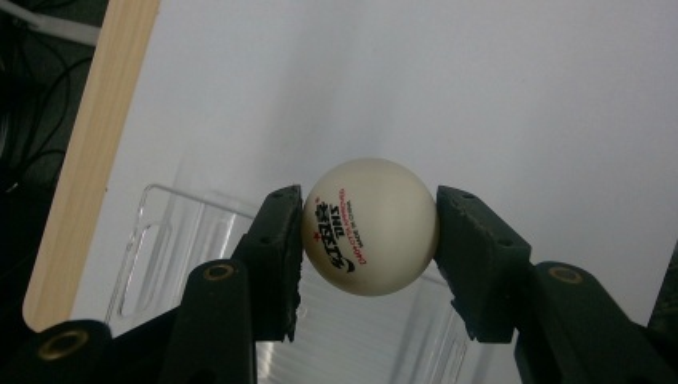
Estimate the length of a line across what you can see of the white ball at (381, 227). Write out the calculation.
True size ≈ 3.4 cm
Edge pixels: (303, 227), (437, 227)
Apparent size = 437 - 303 = 134 px
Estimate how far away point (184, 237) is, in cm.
35.9
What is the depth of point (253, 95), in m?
0.346
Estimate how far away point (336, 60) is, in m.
0.325
